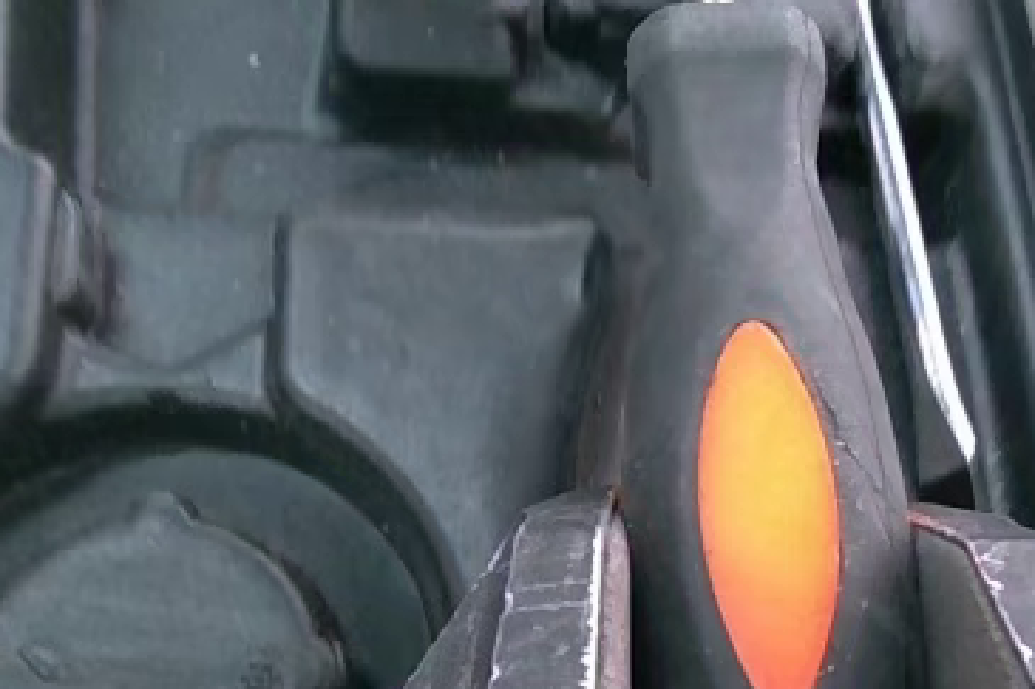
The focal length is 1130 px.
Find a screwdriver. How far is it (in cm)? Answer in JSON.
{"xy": [764, 489], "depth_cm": 8.5}
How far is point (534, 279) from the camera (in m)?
0.12
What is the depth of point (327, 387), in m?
0.11
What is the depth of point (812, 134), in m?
0.10
